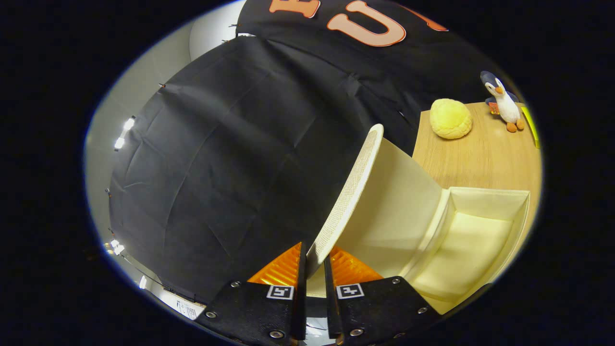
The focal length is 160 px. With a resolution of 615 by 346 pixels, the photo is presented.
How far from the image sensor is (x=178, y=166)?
1.702 feet

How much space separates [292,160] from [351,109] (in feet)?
1.663

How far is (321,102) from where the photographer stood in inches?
29.68

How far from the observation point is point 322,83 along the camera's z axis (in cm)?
74.4

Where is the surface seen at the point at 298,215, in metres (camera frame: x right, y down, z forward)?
(-0.063, 0.183, 0.679)

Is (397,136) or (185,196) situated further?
(397,136)

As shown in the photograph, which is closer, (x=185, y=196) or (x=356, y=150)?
(x=185, y=196)

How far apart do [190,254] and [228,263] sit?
20.6 cm

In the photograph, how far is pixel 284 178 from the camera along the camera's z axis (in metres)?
0.671

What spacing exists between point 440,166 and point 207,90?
43.79 inches

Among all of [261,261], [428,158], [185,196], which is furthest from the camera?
[261,261]

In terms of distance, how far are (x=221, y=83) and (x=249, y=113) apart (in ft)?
1.044

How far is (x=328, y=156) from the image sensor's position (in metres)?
0.748

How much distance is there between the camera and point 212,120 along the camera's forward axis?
22.77 inches

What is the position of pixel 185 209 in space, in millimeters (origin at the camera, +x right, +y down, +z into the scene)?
(-563, 154, 519)

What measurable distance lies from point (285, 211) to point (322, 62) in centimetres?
98.0

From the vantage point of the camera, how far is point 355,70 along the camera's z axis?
2.240 feet

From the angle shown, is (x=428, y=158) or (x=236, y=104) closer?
(x=428, y=158)

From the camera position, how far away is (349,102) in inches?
31.77

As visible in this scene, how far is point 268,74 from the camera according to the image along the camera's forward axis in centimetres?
67.1

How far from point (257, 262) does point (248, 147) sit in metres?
0.597

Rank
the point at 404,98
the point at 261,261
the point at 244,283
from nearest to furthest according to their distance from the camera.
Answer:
the point at 244,283 → the point at 261,261 → the point at 404,98

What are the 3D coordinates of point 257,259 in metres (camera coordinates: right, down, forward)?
(-0.253, 0.417, 0.601)
